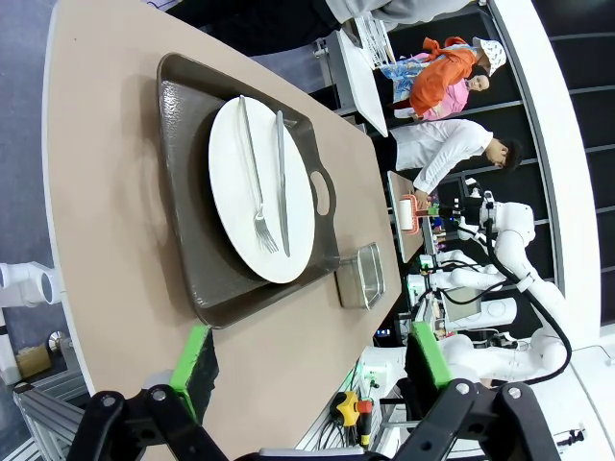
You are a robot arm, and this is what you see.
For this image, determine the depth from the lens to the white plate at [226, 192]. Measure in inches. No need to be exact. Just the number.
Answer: 15
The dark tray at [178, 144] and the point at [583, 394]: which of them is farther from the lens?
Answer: point at [583, 394]
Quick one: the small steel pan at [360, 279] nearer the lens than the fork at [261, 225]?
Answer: no
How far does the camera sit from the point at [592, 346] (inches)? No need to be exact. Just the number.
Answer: 135
